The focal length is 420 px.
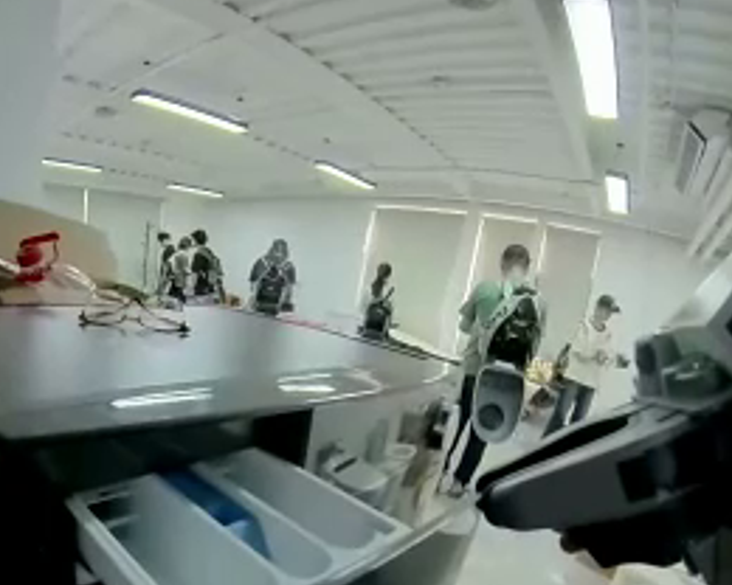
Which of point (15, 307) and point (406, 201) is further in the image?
point (406, 201)

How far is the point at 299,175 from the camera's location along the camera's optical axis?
6354 mm

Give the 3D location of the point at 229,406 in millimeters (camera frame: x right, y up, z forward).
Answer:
(-83, -68, 247)

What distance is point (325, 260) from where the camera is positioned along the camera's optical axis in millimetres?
6559

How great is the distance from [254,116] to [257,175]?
1771 millimetres

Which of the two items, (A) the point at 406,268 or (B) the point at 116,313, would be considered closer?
(B) the point at 116,313

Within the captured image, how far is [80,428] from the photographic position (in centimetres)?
16.2

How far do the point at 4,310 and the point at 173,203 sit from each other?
662.0cm

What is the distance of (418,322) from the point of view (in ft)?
21.338

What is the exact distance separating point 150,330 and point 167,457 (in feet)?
0.971

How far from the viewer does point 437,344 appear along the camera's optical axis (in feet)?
21.108

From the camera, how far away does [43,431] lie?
15.0cm

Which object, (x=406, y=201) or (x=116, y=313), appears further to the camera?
(x=406, y=201)

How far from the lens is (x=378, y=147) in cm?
533.8

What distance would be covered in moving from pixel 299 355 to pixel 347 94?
4.020 meters

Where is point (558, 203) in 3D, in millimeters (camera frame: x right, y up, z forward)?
(2532, 1232, 6003)

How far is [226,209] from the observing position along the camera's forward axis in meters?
6.543

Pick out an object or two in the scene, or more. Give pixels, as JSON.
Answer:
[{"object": "drawer", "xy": [237, 541]}]
